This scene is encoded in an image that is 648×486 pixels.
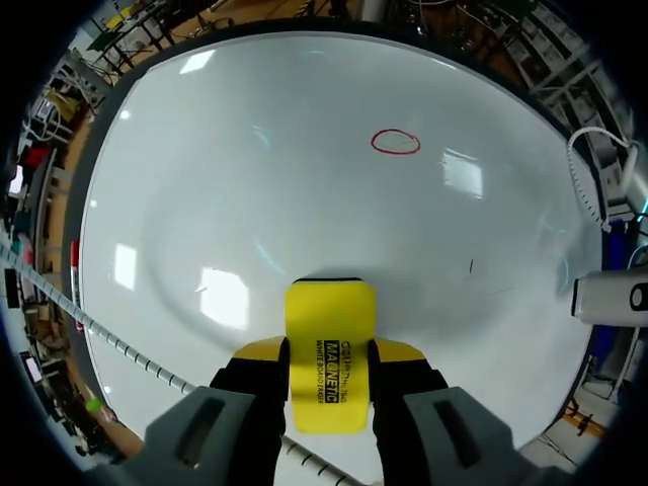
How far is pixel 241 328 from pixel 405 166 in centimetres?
16.6

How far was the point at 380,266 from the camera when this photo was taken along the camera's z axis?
13.7 centimetres

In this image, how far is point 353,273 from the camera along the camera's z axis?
0.450ft

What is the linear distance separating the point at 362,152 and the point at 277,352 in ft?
0.45

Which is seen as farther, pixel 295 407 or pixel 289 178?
pixel 289 178

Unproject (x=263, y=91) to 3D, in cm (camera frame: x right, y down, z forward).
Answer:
(-5.7, -13.7, 14.4)

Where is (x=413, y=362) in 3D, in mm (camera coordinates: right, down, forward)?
(35, 48, 75)

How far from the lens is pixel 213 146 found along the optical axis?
141mm

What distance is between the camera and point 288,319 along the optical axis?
100 mm

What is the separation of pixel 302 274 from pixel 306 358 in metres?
0.06

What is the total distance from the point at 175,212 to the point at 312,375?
0.508 feet

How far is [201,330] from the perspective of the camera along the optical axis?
13.4 cm

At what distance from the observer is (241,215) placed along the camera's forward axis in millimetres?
138

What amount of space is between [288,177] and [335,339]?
0.11m

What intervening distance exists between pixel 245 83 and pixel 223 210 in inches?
5.02

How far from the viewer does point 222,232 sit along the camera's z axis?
0.452 ft

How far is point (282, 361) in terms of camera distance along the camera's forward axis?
0.08 metres

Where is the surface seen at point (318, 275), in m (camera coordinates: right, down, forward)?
(-0.007, 0.018, 0.137)

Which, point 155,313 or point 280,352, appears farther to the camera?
point 155,313

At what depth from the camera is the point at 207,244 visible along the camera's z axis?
137 mm

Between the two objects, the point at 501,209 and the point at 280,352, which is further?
the point at 501,209
